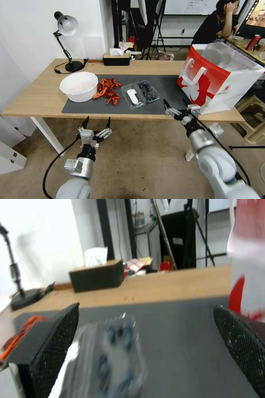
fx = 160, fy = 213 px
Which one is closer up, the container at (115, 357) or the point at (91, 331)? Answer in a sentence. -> Between the container at (115, 357) and the point at (91, 331), the one more in the foreground is the container at (115, 357).
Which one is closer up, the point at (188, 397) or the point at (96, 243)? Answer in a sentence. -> Between the point at (188, 397) and the point at (96, 243), the one more in the foreground is the point at (188, 397).
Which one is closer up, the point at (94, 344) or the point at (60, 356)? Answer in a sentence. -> Between the point at (94, 344) and the point at (60, 356), the one more in the foreground is the point at (60, 356).
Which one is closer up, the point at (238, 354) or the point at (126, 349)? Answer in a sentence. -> Between the point at (238, 354) and the point at (126, 349), the one more in the foreground is the point at (238, 354).
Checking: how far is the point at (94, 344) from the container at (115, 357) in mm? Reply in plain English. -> Straight-line distance, the point at (94, 344) to the container at (115, 357): 78 millimetres.
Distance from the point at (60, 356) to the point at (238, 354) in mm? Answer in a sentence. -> A string stretched from the point at (238, 354) to the point at (60, 356) would measure 103 millimetres.
